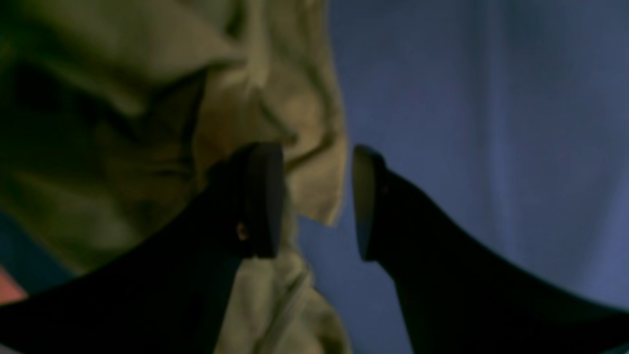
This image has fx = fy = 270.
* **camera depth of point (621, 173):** 156mm
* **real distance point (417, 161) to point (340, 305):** 105mm
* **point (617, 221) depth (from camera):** 156mm
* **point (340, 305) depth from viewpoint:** 177mm
